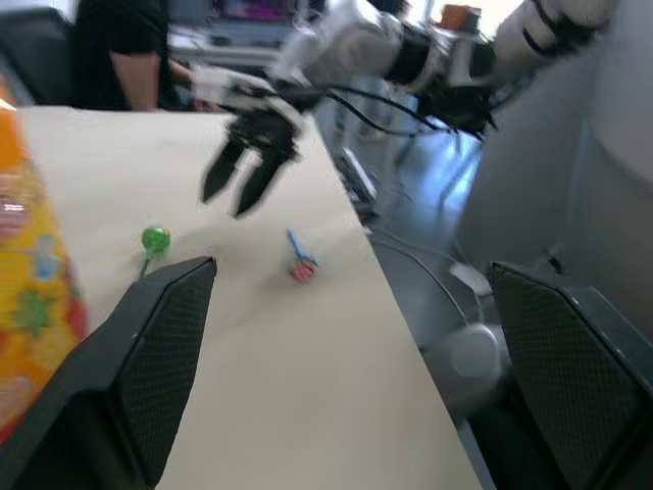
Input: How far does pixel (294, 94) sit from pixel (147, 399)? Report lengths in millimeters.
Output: 356 millimeters.
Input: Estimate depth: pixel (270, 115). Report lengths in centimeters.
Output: 37.0 centimeters.
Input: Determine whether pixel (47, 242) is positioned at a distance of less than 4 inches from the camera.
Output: No.
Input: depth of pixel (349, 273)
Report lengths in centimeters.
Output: 40.1 centimeters.
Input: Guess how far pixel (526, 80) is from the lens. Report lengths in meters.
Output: 0.421 meters.
